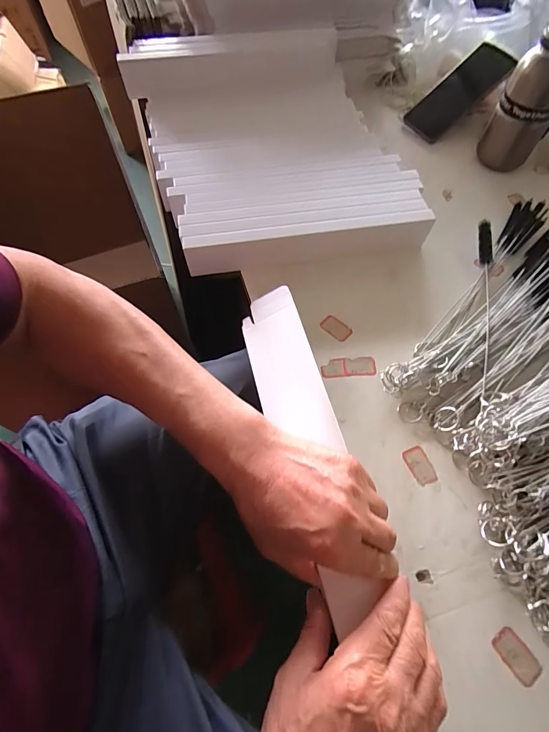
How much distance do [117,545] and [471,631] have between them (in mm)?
330

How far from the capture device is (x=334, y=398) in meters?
0.392

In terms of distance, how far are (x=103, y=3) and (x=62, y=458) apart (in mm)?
1608

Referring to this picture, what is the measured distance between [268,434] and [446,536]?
0.199 metres

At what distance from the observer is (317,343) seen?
42.5 centimetres

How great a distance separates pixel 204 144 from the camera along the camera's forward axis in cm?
51.2

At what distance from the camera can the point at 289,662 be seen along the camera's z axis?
0.825 feet

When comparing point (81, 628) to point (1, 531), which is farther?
point (81, 628)

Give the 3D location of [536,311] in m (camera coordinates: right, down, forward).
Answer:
(0.292, -0.060, 0.411)

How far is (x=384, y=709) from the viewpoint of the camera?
0.207 metres

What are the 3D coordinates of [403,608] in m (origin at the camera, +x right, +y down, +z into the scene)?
(0.089, 0.167, 0.255)

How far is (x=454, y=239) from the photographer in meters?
0.498

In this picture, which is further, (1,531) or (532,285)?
(532,285)

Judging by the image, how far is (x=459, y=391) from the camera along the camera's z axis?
1.284 feet

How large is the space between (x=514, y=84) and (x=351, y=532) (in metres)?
0.617

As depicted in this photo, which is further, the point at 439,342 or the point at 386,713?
the point at 439,342

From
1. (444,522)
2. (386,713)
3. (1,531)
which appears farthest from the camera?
(444,522)

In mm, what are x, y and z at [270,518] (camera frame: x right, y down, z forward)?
(-3, 104, 252)

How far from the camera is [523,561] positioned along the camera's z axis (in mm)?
295

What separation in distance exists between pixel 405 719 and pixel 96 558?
0.856 ft

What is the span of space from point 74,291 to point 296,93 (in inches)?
19.65

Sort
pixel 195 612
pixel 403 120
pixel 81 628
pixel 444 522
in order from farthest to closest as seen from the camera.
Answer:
pixel 403 120 > pixel 195 612 > pixel 444 522 > pixel 81 628

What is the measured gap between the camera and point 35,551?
26.1 centimetres
